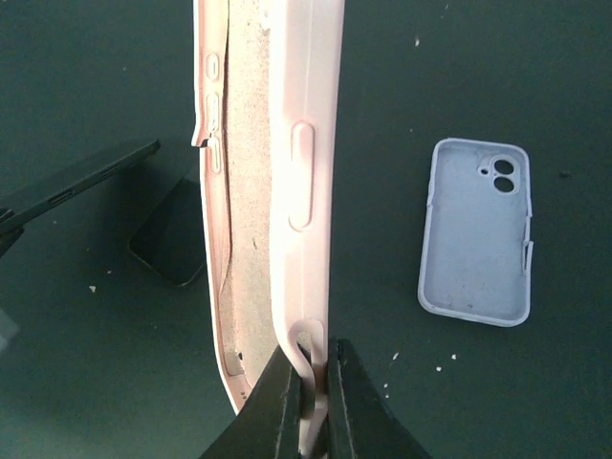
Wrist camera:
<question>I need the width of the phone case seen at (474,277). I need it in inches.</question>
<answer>3.0</answer>
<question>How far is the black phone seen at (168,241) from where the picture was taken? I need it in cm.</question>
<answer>31.1</answer>
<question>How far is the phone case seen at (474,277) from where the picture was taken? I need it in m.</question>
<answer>0.277</answer>
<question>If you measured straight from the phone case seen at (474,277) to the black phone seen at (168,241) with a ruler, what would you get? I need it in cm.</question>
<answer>24.3</answer>
